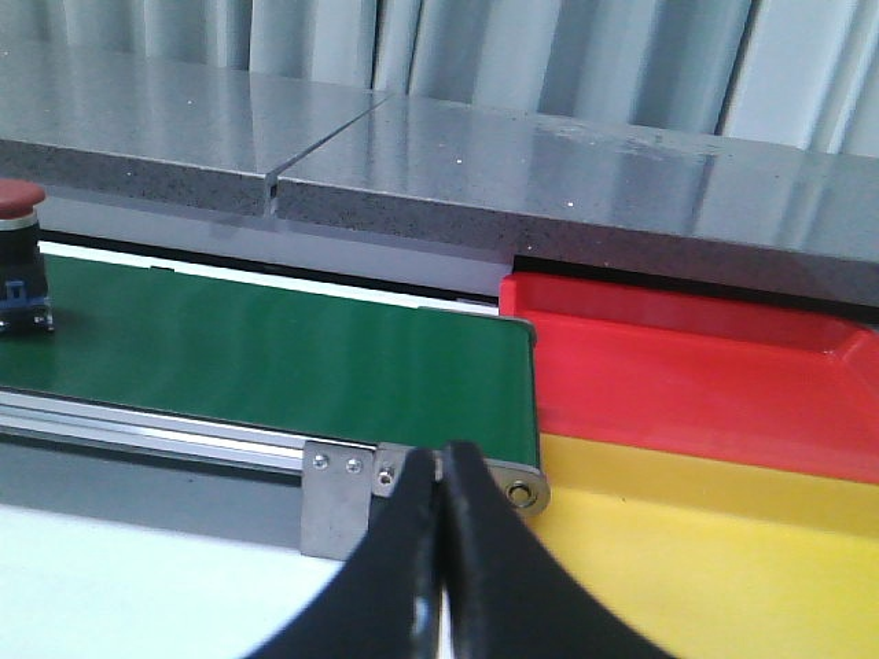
Q1. Along the viewing direction, how far away is the red button?
a) 560 mm
b) 332 mm
A1. b

Q2. Along the viewing direction, how far away is the yellow tray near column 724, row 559?
a) 184 mm
b) 362 mm
c) 258 mm
A2. b

Q3. What move in the plane perpendicular to the gripper's axis makes the tool tip face the yellow tray head-on?
a) left: 149 mm; up: 178 mm
b) left: 149 mm; down: 178 mm
c) right: 149 mm; down: 178 mm
d) right: 149 mm; up: 178 mm
A3. c

Q4. How much should the claw move across and up or down to aim at the red button?
a) right: 204 mm; up: 6 mm
b) left: 204 mm; up: 6 mm
A4. b

